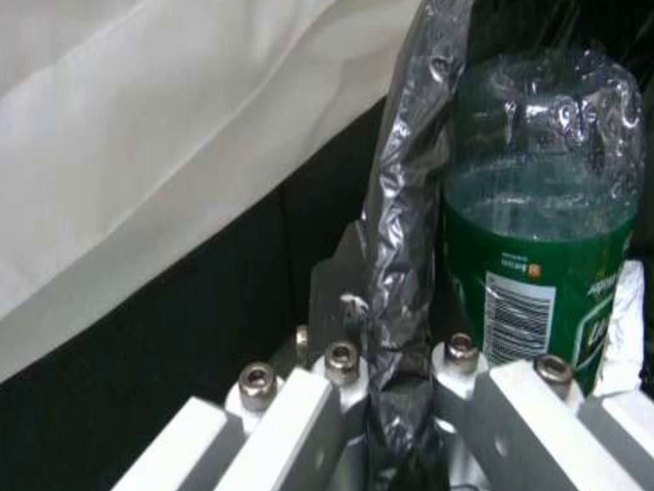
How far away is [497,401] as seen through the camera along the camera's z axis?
0.081 m

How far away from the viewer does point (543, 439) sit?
0.070 m

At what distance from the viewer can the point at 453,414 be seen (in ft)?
0.310

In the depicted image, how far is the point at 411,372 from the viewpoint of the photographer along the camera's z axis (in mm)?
93

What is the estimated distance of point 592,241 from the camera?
12.8cm

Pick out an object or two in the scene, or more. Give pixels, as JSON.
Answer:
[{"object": "green-labelled bottle", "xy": [544, 286]}]

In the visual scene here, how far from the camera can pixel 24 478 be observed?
0.154 meters

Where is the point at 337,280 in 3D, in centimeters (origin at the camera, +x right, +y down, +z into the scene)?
(0.3, 0.8, 11.8)

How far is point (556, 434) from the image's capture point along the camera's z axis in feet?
0.231

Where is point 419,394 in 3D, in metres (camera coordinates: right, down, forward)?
(0.021, 0.025, 0.092)

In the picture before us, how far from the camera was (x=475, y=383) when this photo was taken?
0.292 ft
